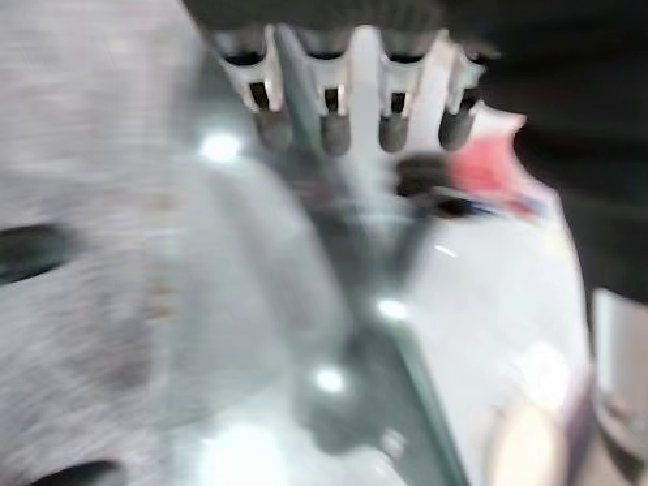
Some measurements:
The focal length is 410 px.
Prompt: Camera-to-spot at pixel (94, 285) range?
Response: 67.8 cm

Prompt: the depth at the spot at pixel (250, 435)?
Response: 26.3 cm

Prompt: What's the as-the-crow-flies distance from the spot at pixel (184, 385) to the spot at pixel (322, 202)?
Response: 14.5 cm

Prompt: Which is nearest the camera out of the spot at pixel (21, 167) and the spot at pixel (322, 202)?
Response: the spot at pixel (322, 202)

